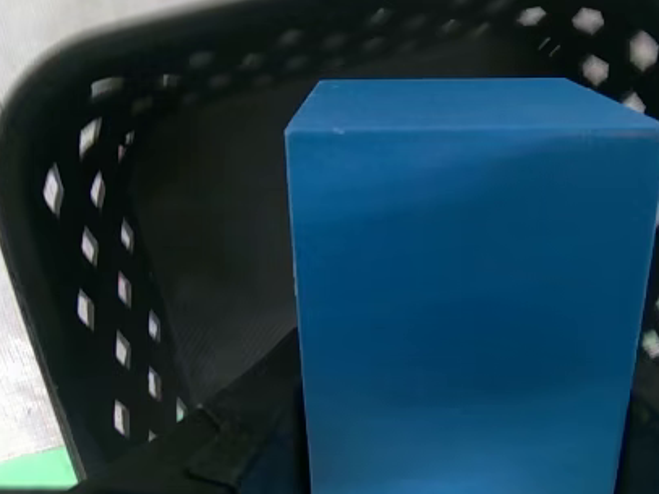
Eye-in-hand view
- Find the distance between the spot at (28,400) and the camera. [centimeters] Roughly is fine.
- Roughly 18 cm.
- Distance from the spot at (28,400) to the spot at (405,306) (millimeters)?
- ~146 mm
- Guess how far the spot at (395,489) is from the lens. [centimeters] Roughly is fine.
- I'd estimate 8 cm.
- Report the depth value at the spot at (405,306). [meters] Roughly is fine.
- That's 0.07 m.
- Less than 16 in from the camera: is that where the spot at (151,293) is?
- Yes.
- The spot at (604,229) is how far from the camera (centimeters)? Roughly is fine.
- Around 7 cm.
